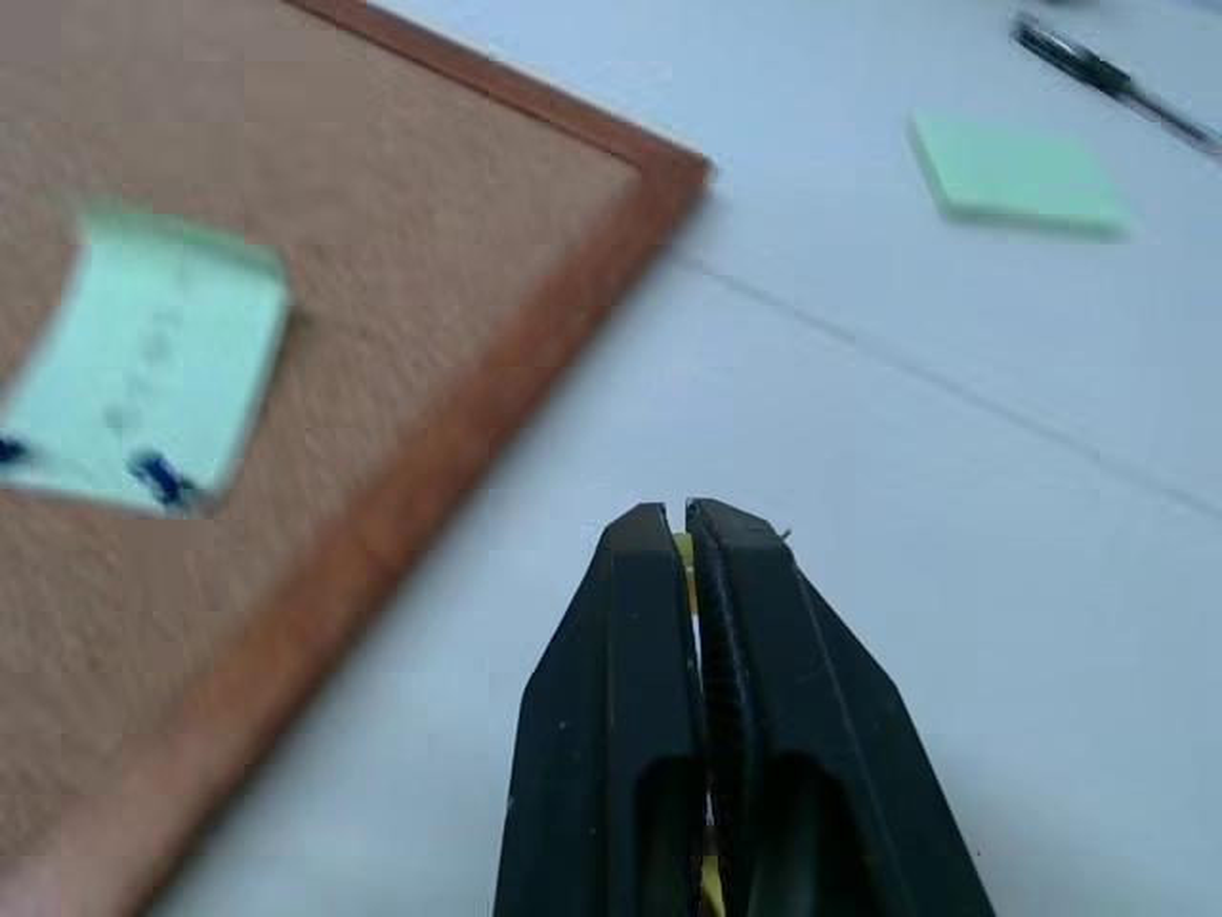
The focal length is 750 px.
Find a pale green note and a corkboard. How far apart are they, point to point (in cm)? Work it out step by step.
Pale green note: pixel (155, 354), depth ≈ 19.3 cm
Corkboard: pixel (461, 214), depth ≈ 24.2 cm
Offset across the image ≈ 8.8 cm
Depth offset = 24.2 - 19.3 = 4.9 cm
Total distance = sqrt(offset across the image^2 + depth offset^2) = sqrt(8.8^2 + 4.9^2) = 10.1 cm
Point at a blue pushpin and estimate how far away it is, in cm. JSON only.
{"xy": [149, 469], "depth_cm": 17.6}
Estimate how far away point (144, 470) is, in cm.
17.5
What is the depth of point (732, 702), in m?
0.067
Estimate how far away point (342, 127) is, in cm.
25.8
